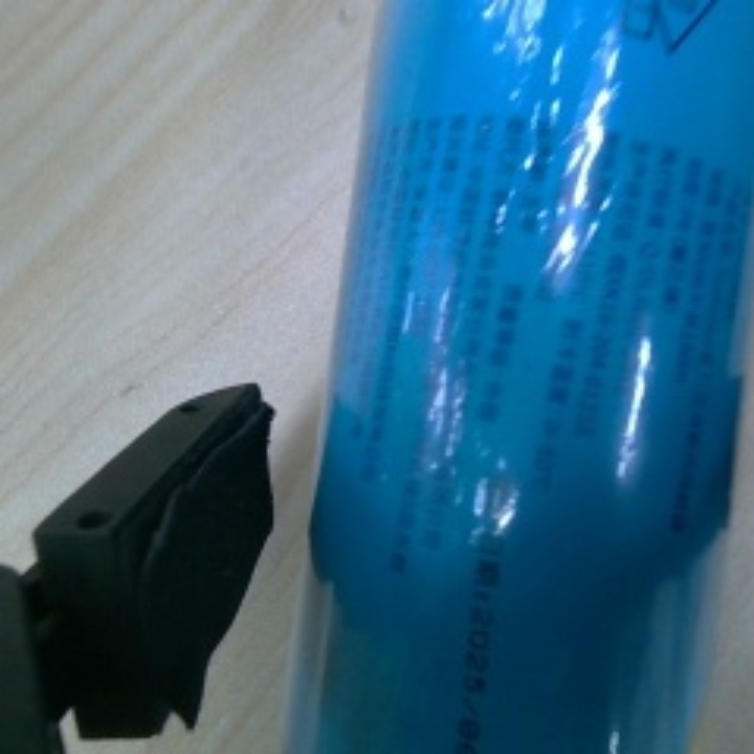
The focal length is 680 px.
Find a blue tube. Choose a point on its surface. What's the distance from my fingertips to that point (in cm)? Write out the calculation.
Where the fingertips would meet: at (526, 422), depth: about 11.4 cm
Blue tube: at (519, 513), depth: about 7.1 cm
Forward = object depth - fingertip depth = 7.1 - 11.4 = -4.3 cm
Right of the fingertips: about -0.4 cm
Down from the fingertips: about 0.7 cm
Distance = sqrt(forward^2 + right^2 + down^2) = sqrt((-4.3)^2 + (-0.4)^2 + 0.7^2) = 4.4 cm
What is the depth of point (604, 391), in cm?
7.2
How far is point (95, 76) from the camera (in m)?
0.121
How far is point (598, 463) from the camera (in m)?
0.072
